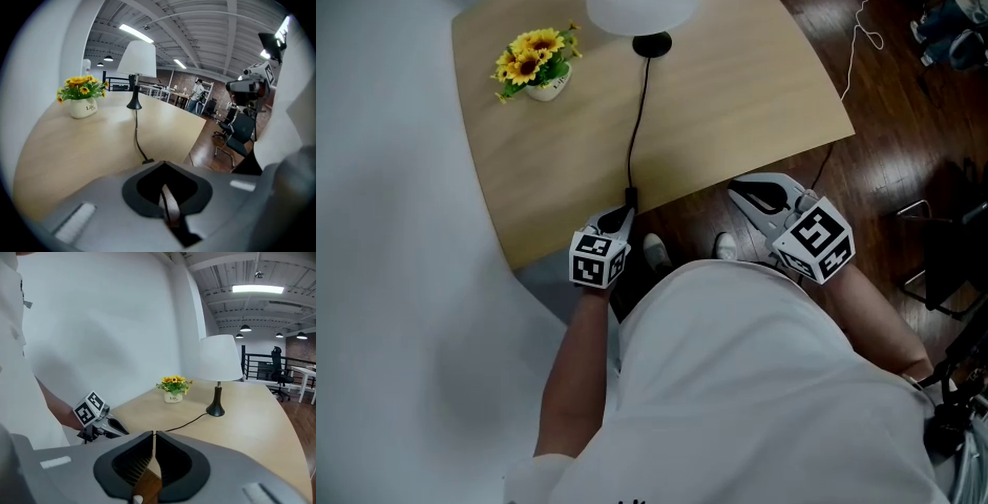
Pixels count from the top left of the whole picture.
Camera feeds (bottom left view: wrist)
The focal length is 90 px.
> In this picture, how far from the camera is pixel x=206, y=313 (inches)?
123.7 inches
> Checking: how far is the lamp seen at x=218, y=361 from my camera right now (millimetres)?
312 millimetres
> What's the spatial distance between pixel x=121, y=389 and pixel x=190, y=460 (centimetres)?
66.4 centimetres
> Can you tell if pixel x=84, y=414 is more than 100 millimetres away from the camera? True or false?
True
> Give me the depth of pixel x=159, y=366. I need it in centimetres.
96.6 centimetres
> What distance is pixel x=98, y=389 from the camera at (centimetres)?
52.3 centimetres
